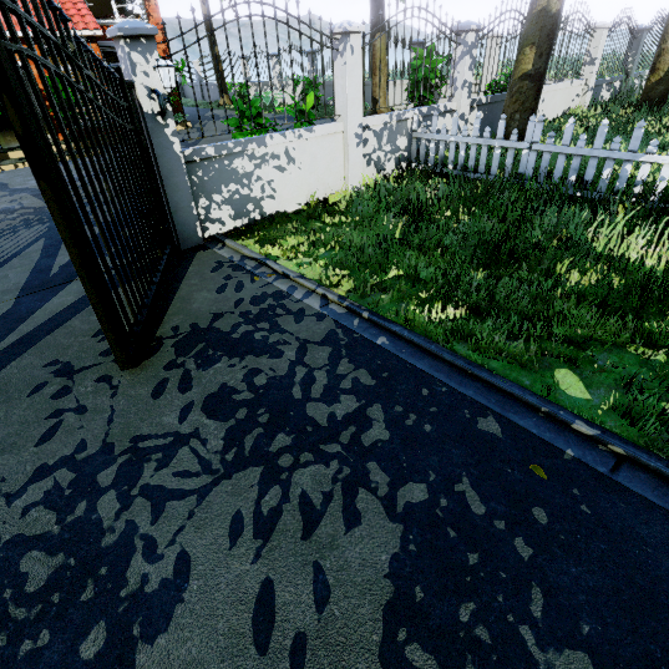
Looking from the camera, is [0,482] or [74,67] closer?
[0,482]

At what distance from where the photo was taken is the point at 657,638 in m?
1.77

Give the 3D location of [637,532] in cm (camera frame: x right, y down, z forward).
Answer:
(160, 104, 215)

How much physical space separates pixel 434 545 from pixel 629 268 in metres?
3.87

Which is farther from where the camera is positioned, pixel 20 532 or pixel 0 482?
pixel 0 482

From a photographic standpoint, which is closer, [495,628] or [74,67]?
[495,628]

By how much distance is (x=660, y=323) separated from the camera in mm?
3621

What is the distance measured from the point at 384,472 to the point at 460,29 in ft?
29.3

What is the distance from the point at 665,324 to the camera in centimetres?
337

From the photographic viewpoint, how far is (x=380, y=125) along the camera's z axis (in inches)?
288

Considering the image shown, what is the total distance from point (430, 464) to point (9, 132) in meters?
21.1

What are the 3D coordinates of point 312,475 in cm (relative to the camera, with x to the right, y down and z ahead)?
(-14, 87, 250)

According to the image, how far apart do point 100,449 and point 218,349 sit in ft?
4.05

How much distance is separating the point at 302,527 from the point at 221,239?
181 inches

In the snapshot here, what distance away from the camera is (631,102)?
12.2 metres

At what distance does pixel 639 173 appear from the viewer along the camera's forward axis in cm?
547

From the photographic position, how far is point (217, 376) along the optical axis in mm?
3315

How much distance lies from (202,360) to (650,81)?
13.6 meters

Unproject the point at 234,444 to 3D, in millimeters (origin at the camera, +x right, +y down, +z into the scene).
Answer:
(-681, 744, 2728)

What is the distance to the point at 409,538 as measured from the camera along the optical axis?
216cm

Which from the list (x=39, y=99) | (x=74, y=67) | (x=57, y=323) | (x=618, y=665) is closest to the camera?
(x=618, y=665)

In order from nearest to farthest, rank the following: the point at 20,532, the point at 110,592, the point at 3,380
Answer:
the point at 110,592
the point at 20,532
the point at 3,380

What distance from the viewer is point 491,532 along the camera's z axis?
2.17m
